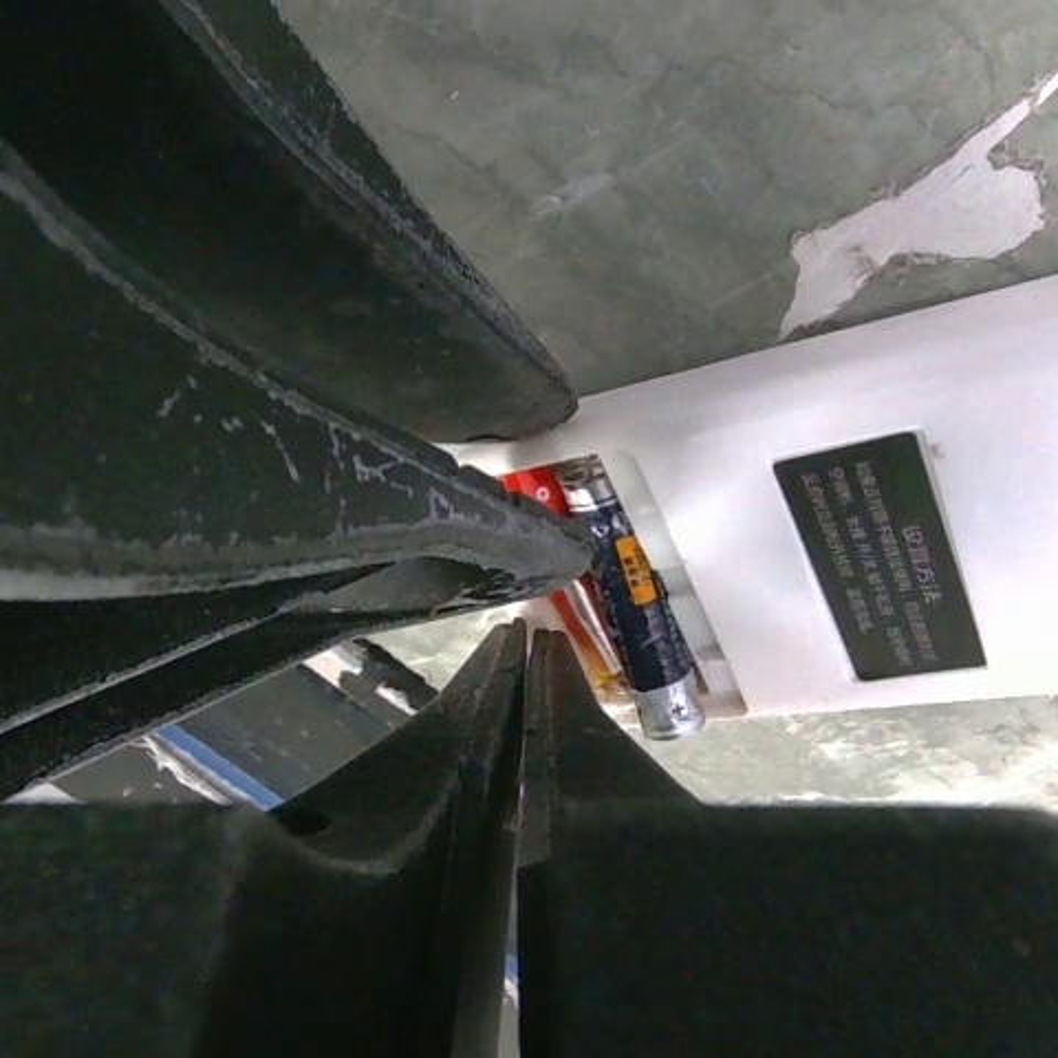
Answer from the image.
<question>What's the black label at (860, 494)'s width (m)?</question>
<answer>0.016 m</answer>
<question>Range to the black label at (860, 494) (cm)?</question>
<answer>11.5 cm</answer>
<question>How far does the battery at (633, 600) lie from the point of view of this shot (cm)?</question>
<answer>13.6 cm</answer>
